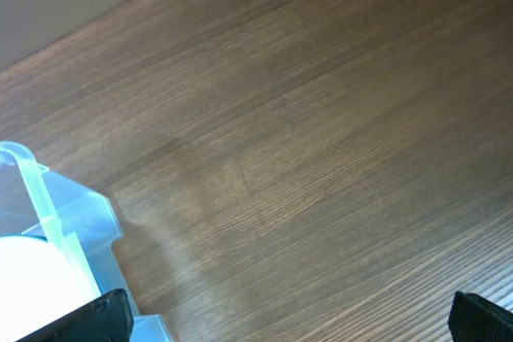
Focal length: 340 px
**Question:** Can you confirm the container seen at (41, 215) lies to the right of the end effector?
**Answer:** No.

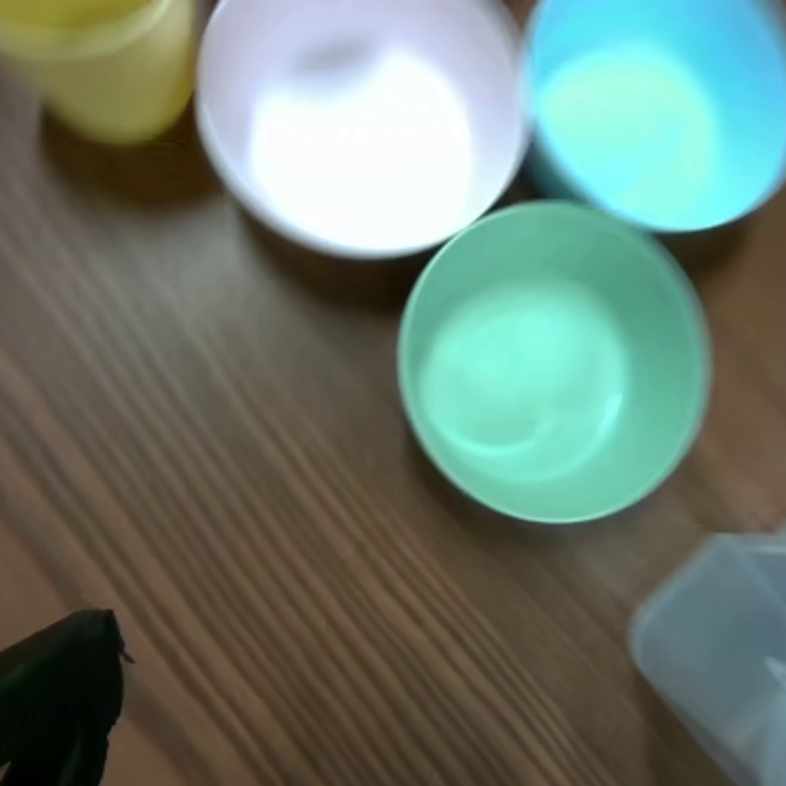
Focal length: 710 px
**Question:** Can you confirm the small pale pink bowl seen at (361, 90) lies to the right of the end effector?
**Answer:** No.

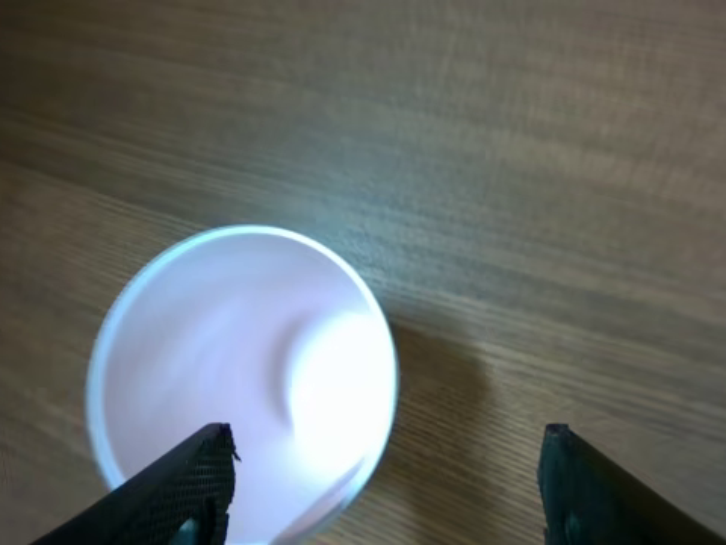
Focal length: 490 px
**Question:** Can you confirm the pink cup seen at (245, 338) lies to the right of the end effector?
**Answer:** No.

